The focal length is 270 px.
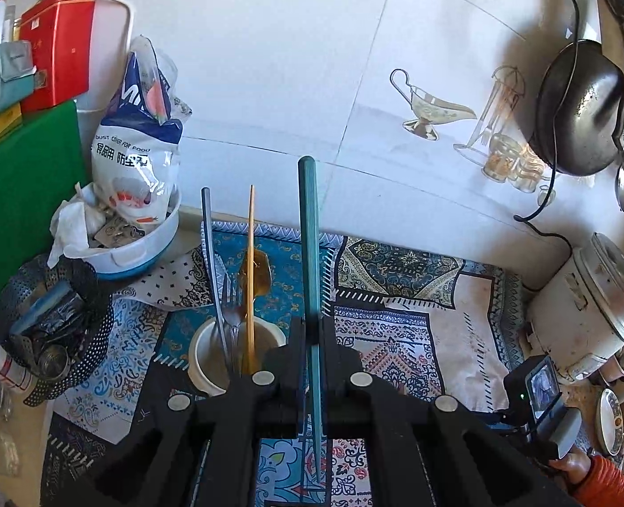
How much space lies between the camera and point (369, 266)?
0.471 meters

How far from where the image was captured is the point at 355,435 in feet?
0.218

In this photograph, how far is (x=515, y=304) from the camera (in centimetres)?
44.6

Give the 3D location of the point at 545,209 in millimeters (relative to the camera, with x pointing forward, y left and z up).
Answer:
(366, -433, 84)

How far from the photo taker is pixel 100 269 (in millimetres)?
265

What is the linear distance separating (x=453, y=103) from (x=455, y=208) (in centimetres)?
17.2

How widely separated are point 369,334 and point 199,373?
255mm

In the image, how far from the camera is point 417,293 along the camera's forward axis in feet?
1.536

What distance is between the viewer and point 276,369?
85mm

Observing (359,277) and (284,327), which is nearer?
(284,327)

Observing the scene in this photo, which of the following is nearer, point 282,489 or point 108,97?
point 282,489

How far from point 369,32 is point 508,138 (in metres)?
0.249

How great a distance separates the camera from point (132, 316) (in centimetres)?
31.1

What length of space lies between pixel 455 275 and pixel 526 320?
21.6cm

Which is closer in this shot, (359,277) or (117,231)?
(117,231)

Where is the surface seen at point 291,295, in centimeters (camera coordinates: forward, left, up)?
(40.6, 3.0, -6.2)

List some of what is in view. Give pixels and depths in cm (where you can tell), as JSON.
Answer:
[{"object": "teal chopstick", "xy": [308, 236], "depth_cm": 11.2}, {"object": "wooden chopstick", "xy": [250, 259], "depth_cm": 23.6}, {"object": "bag", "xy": [135, 163], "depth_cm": 25.4}, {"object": "fork", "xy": [232, 313], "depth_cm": 25.1}, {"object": "wok", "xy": [580, 108]}, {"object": "black perforated basket", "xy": [50, 326]}]

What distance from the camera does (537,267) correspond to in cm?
45.7
